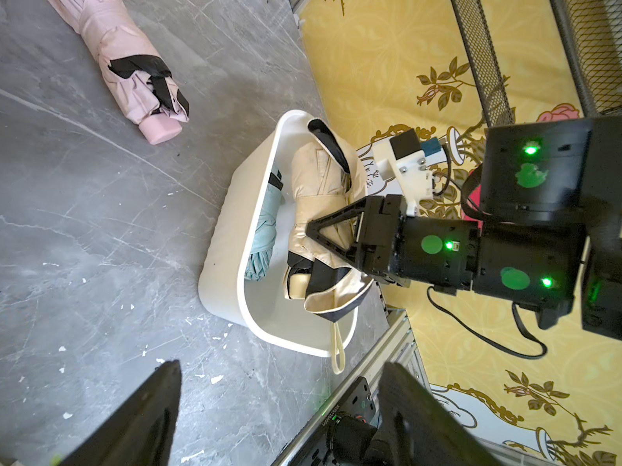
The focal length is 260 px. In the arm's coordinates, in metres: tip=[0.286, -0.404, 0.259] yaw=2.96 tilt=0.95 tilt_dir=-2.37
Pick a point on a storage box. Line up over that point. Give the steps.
Storage box: at (221, 251)
Spot straight below the gripper: (132, 327)
Error right in the image ~ 0.069 m
Error up in the image ~ 0.076 m
Image right, in the arm's axes = (cos(yaw), sin(yaw)) = (cos(2.96), sin(2.96)) = (-0.984, 0.181)
Image up, in the arm's axes = (-sin(yaw), cos(yaw)) = (-0.181, -0.984)
Move = error right * image right + error up * image up = 0.069 * (-0.984, 0.181) + 0.076 * (-0.181, -0.984) = (-0.082, -0.062) m
New position = tip + move = (0.286, -0.404) + (-0.082, -0.062) = (0.204, -0.466) m
Length of the move = sqrt((-0.082)**2 + (-0.062)**2) = 0.103 m
Already lined up (within 0.02 m)? 0.103 >= 0.02, so no
